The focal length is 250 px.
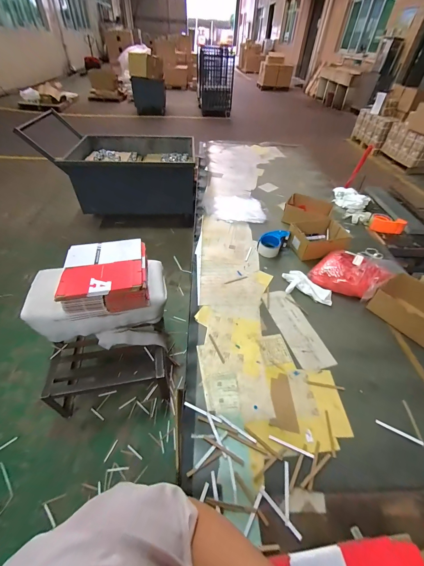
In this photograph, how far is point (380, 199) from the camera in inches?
53.20

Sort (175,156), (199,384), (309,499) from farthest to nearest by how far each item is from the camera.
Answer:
(175,156) → (199,384) → (309,499)

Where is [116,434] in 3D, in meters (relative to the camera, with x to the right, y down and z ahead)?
(-0.477, 0.756, 1.228)

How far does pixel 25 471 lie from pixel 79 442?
253 mm

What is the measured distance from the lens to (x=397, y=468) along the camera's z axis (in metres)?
0.522

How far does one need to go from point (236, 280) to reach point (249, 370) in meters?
0.339

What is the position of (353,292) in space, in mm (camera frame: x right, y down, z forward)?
(476, 31, 829)

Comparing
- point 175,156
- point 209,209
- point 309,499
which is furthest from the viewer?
point 175,156

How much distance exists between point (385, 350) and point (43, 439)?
1.564 m

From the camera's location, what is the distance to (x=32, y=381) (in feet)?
4.682

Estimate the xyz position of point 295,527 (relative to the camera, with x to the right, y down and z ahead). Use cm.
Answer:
(15.3, 44.4, 44.7)

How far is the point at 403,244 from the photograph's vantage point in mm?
1058

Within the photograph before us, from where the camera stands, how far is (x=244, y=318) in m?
0.775

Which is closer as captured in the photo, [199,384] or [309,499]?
[309,499]

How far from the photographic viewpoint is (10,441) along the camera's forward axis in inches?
47.03

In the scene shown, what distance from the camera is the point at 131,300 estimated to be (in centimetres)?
106.6

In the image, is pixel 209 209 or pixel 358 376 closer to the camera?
pixel 358 376

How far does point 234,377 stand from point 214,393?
66mm

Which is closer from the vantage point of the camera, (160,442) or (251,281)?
(251,281)

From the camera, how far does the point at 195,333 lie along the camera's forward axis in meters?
0.729

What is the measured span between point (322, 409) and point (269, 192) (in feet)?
3.755

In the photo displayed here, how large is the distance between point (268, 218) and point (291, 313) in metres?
0.543

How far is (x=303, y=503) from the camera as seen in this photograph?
47.3cm
